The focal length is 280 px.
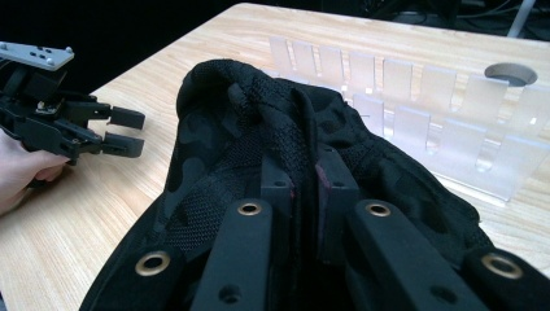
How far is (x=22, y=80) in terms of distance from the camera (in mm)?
268

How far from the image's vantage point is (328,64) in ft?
1.100

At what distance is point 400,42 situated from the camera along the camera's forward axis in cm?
42.2

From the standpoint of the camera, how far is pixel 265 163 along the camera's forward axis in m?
0.093

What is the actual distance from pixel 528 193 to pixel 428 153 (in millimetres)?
84

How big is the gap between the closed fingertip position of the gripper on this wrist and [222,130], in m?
0.044

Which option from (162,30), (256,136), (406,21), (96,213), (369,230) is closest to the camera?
(369,230)

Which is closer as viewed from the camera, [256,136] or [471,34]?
[256,136]

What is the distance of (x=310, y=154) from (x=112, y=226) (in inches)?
10.93

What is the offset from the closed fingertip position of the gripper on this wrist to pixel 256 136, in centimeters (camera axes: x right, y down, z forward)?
(-1.6, -1.4, 0.4)

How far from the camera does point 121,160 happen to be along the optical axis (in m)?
0.359

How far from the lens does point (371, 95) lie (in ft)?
1.056

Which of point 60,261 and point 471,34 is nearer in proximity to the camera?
point 60,261

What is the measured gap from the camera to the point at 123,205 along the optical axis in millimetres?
307

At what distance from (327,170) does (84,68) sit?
1101 mm

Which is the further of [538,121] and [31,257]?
[31,257]

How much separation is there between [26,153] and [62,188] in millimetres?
67

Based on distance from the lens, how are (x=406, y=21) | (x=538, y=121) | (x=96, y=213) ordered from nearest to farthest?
(x=538, y=121) < (x=96, y=213) < (x=406, y=21)

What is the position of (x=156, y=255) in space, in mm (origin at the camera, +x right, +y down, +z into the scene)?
(-25, 21, 59)

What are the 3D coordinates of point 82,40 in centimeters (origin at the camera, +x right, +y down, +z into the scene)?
(-62.1, -37.0, 90.3)

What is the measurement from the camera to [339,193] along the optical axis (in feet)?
0.255

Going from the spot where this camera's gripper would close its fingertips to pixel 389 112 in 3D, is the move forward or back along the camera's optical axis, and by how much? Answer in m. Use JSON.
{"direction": "forward", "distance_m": 0.131}

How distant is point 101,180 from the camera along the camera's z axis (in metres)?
0.340

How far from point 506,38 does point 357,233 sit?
46.7 cm

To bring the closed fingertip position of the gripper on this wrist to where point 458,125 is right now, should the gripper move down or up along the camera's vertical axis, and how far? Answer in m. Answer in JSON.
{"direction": "up", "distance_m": 0.029}

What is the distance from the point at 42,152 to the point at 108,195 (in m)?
0.078

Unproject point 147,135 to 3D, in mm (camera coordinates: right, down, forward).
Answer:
(-174, -27, 385)
